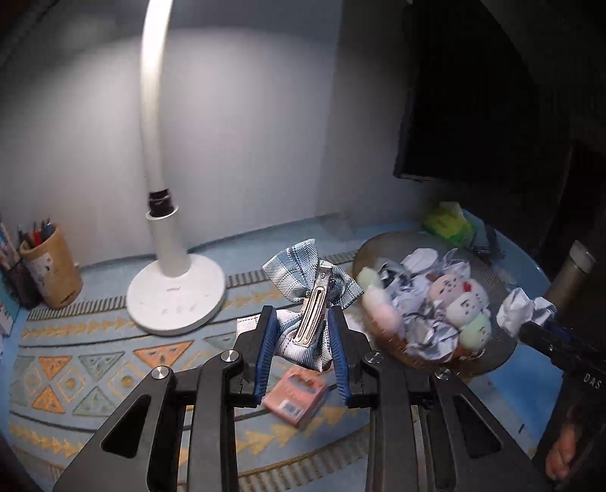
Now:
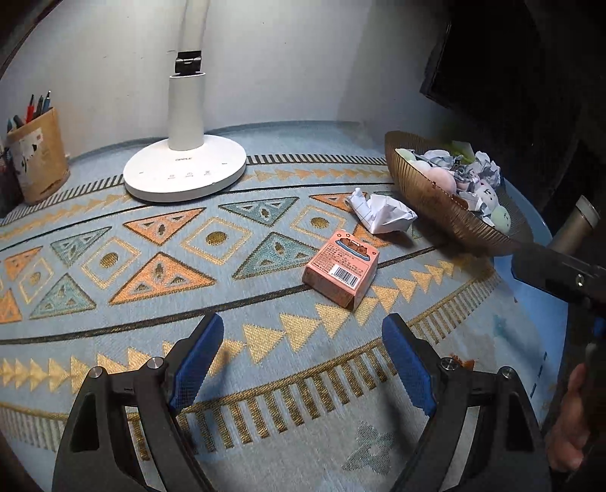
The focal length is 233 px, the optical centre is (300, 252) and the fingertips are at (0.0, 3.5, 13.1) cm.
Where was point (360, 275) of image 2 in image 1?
[304, 407]
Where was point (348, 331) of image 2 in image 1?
[296, 442]
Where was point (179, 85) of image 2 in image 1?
[156, 224]
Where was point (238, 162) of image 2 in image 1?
[217, 294]
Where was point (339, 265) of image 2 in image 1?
[287, 400]
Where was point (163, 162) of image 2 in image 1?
[157, 292]
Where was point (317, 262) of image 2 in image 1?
[271, 398]
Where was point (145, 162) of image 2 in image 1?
[143, 291]
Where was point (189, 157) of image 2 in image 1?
[177, 286]
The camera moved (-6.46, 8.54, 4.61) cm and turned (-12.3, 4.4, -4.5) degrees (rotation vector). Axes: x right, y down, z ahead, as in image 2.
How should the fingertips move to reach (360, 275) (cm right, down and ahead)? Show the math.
Match in image 1: (304, 407)
Lens distortion: significant, but it mostly cancels in the depth
Corrected for the turn = (304, 407) rotated by (12.3, -4.4, 4.5) degrees = (277, 343)
Parallax in x = 277 − 360 = -83 px
Pixels from centre = 277 − 300 = -23 px
Depth = (focal length × move right − pixels from centre × move ahead) ÷ parallax = (233 × (-6.46) − (-23) × 4.61) ÷ (-83) = (-1505.18 − (-106.03)) ÷ (-83) = -1399.15 ÷ (-83) = 16.9 cm
Right of the camera ≈ 4.5 cm
Down from the camera ≈ 1.7 cm
Offset = (right, down, depth) − fingertips = (4.5, 1.7, 16.9) − (0.0, 3.5, 13.1) = (4.5, -1.8, 3.8) cm
Is that point where the fingertips would close? no
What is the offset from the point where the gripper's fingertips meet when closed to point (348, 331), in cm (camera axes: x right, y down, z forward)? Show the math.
Match in image 1: (296, 442)
Lens distortion: too large to triangulate
Estimated depth ≈ 15.3 cm
Right of the camera ≈ 3.4 cm
Down from the camera ≈ 5.4 cm
Offset = (right, down, depth) − fingertips = (3.4, 5.4, 15.3) − (0.0, 3.5, 13.1) = (3.4, 1.9, 2.2) cm
Is that point where the fingertips would close? no
